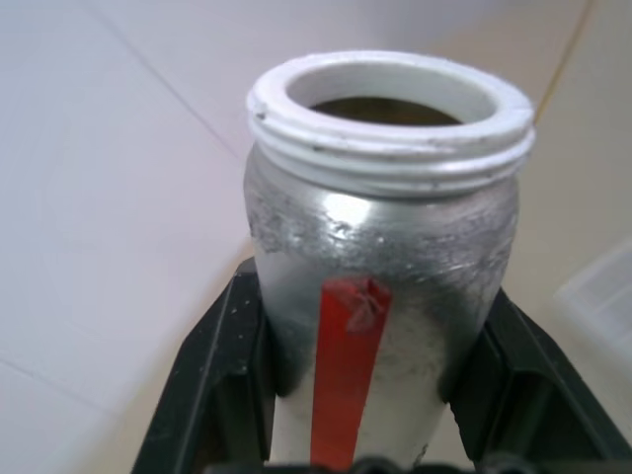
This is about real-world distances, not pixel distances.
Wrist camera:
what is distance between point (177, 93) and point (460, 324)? 559 mm
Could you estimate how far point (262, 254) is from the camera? 62 mm
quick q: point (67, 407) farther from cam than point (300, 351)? Yes
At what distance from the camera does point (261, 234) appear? 60 mm
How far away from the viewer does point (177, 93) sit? 531 mm
